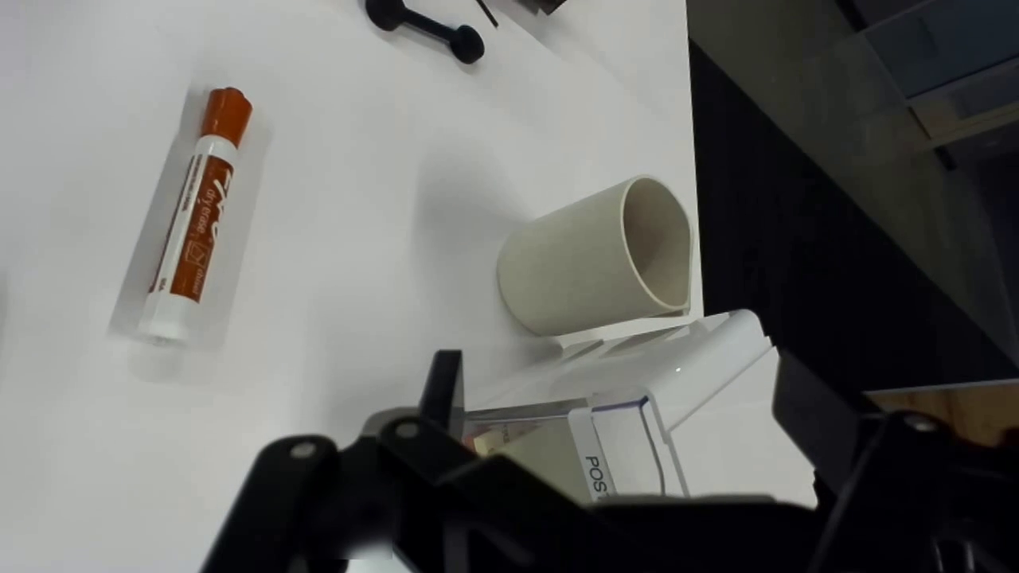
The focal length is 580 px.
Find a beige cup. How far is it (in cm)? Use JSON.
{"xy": [595, 259], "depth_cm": 31.6}
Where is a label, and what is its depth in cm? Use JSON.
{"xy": [213, 184], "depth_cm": 24.5}
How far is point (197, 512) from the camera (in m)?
0.233
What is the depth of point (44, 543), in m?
0.199
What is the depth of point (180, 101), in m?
0.259
